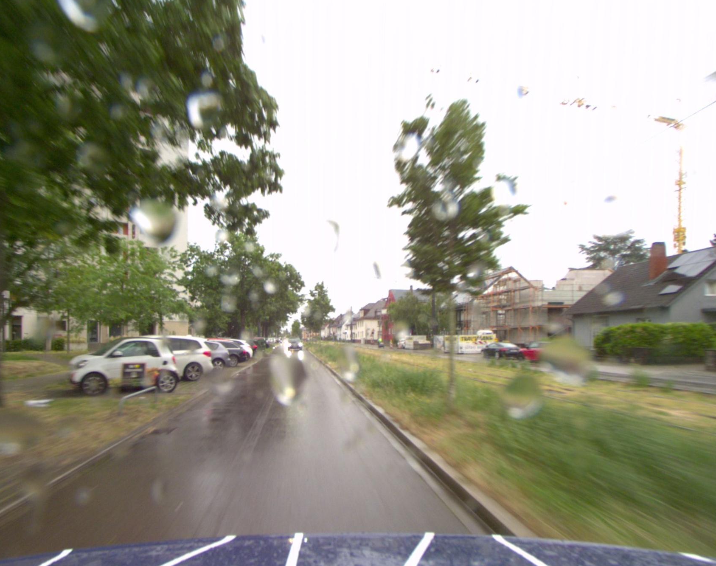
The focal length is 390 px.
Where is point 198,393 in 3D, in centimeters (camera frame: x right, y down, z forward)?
(-482, 328, 1066)

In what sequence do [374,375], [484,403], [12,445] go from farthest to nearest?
1. [374,375]
2. [484,403]
3. [12,445]

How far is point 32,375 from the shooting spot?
1195 cm

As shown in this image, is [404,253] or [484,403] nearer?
[404,253]

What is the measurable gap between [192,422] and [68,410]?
7.69 feet

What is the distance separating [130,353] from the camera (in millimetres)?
9339

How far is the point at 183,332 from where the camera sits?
42445 millimetres

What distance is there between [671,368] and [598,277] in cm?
2955

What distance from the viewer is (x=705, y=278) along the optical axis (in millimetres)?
29180

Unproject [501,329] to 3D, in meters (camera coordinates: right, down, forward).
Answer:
(15.83, 5.63, 47.16)

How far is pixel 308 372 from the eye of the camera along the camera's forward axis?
17060 millimetres

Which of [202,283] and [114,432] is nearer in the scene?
[114,432]

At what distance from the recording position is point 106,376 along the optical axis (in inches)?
345

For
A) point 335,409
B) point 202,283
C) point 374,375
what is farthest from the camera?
point 202,283

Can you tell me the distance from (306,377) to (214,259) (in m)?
20.2

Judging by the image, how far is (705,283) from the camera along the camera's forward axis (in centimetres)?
2946

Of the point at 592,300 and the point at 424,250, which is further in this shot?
the point at 592,300

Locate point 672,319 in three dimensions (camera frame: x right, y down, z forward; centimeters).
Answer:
(2017, 266, 2884)

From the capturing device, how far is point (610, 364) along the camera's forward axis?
2662 cm

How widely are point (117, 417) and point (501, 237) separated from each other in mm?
7665

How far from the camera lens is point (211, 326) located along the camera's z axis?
160 feet

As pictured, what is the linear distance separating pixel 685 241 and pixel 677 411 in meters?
63.0

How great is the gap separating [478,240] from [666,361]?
2372 centimetres
